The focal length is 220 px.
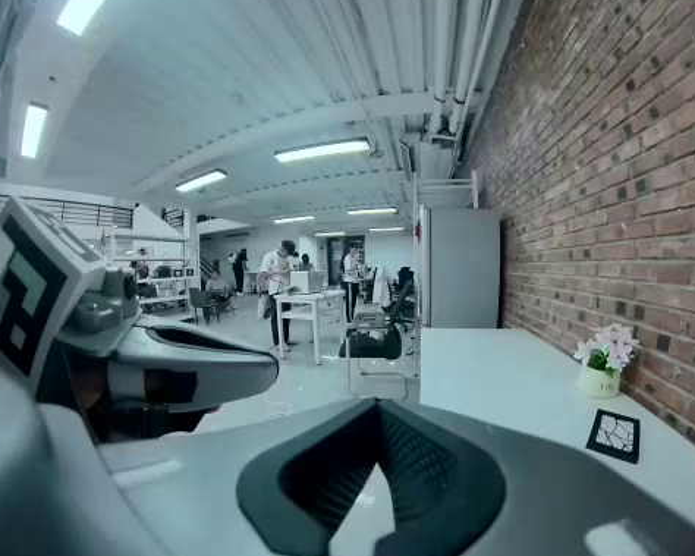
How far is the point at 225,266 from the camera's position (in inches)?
199.67

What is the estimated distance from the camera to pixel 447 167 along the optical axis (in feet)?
8.85

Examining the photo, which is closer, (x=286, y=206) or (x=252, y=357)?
(x=252, y=357)

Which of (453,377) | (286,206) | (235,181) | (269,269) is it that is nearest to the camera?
(453,377)

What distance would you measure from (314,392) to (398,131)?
3067 mm

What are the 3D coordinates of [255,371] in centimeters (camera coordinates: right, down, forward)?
(-5.7, 5.6, 12.6)

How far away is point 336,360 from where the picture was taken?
245.9 cm

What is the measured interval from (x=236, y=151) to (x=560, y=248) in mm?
3402

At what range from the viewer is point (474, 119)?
5.830 feet

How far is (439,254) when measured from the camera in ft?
4.52

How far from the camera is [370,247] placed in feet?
14.06

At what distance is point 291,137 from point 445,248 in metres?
2.56

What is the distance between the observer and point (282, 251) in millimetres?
2818

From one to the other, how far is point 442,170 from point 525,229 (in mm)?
2237

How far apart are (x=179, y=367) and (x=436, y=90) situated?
2.11m

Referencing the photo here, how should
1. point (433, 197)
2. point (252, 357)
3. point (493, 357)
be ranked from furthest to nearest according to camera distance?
point (433, 197), point (493, 357), point (252, 357)

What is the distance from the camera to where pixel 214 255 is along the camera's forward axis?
5.09m

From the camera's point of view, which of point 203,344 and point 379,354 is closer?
point 203,344

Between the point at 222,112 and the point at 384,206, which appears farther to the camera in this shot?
the point at 384,206

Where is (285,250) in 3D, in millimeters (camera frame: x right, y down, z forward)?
(-796, -356, 2810)

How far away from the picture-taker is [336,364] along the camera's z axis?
2.35 meters

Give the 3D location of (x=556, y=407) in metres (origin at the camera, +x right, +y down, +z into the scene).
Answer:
(0.487, 0.307, 0.337)

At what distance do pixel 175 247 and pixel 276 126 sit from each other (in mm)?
3728
